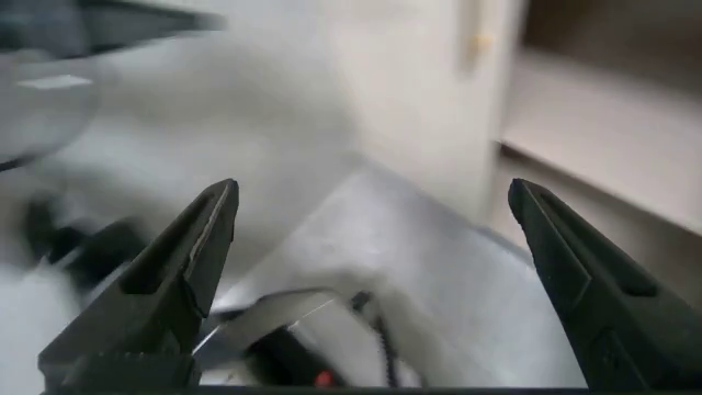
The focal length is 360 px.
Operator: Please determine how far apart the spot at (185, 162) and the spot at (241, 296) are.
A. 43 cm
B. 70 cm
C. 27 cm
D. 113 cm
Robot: A.
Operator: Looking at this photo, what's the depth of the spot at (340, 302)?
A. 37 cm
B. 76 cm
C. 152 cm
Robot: B.
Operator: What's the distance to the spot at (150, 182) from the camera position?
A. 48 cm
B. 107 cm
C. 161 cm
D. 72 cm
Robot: D.
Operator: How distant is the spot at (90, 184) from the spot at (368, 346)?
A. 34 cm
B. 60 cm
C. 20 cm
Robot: B.
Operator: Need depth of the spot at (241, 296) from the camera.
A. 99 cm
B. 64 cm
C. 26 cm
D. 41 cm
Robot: A.
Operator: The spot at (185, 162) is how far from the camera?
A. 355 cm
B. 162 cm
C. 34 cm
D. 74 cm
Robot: D.
